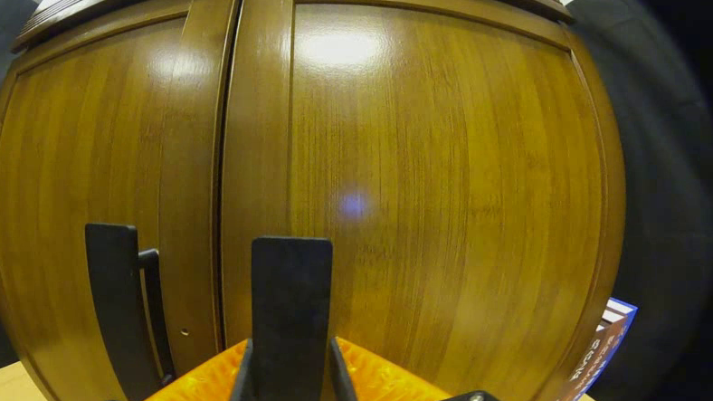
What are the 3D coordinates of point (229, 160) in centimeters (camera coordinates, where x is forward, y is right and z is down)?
(12.4, -5.8, -2.2)

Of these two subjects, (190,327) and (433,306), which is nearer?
(190,327)

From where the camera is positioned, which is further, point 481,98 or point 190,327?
point 481,98

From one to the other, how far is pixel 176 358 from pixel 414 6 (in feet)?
0.87

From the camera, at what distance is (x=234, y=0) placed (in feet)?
0.40

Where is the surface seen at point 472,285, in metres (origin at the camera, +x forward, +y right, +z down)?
(0.139, 0.064, 0.049)

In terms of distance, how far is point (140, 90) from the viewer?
4.66 inches

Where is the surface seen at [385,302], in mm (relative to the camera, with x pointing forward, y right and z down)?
(133, 16, 56)

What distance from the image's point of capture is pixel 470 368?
14.1 centimetres

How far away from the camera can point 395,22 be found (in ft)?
0.45

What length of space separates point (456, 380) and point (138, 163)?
0.23 m

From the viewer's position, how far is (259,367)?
9.4cm

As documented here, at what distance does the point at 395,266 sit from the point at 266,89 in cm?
11.5

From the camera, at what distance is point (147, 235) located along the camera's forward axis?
116mm

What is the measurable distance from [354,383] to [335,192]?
0.09 metres

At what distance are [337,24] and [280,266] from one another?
143 millimetres

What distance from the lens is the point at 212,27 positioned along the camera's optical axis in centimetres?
12.1

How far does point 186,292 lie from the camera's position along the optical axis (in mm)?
112

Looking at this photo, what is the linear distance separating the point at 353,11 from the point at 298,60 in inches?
2.08

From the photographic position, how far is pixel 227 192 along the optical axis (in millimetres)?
123
